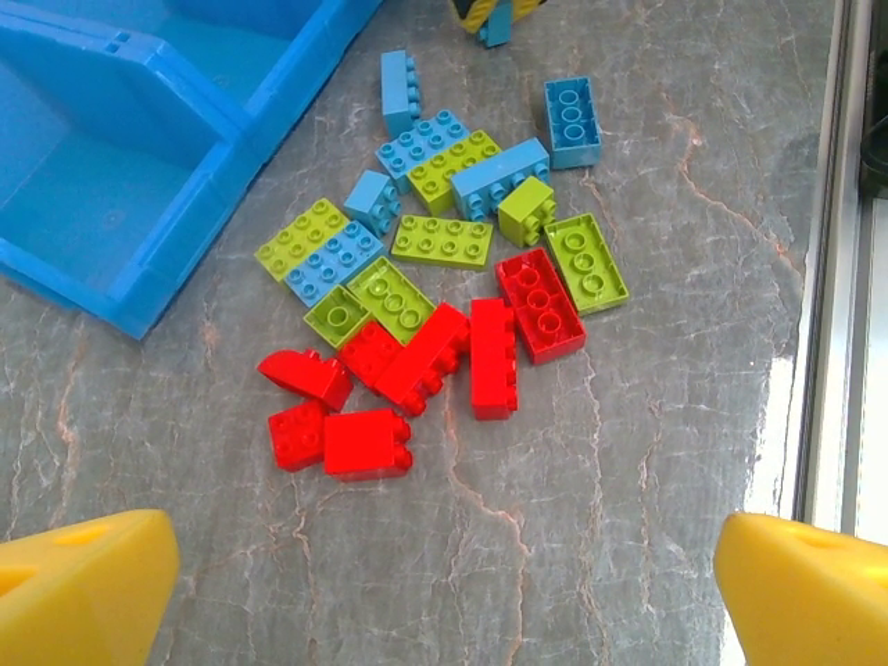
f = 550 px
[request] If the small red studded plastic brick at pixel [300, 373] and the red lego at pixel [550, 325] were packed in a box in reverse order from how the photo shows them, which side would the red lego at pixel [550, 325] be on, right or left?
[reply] Left
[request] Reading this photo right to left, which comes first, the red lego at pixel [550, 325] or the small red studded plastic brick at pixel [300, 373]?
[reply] The red lego
